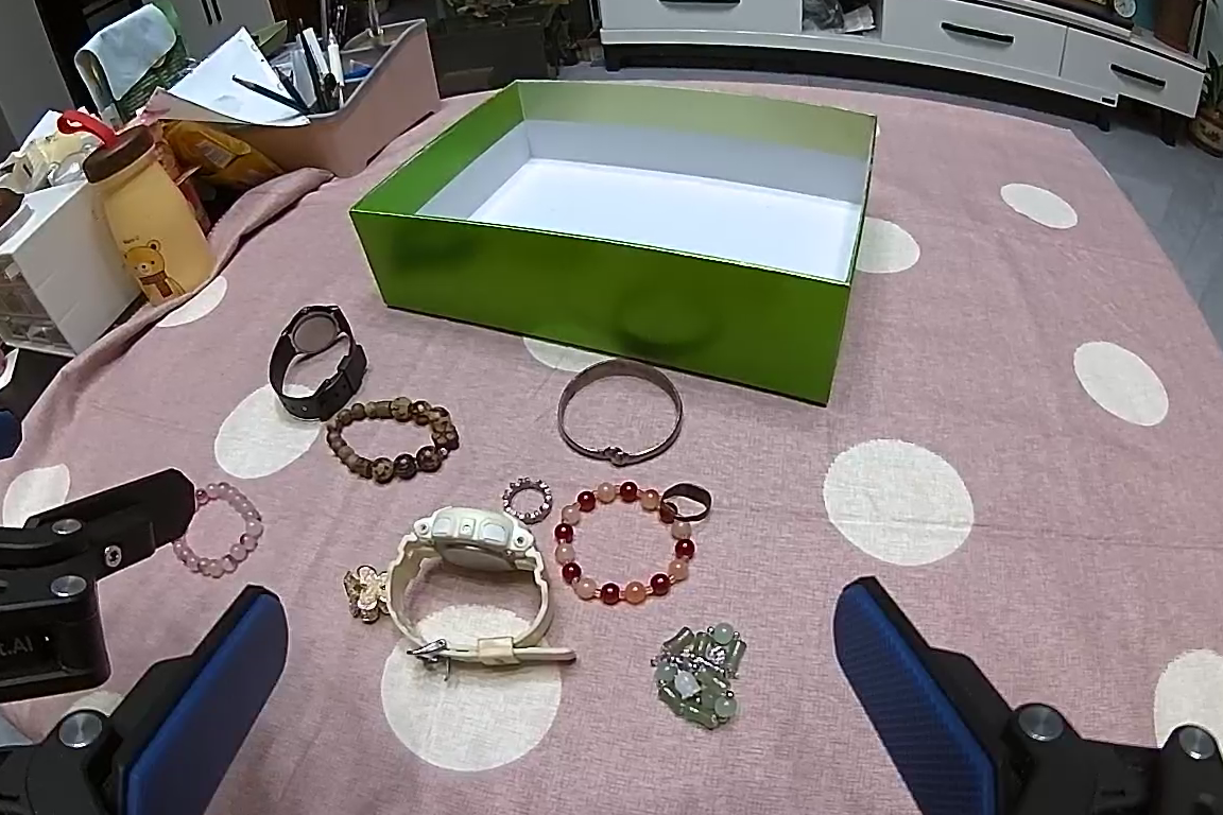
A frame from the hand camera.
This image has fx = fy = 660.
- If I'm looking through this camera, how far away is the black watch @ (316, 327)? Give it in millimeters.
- 376 mm.
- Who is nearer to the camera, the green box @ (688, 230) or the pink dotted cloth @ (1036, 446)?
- The pink dotted cloth, it seems.
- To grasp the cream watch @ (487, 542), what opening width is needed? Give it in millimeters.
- The cream watch @ (487, 542): about 66 mm.
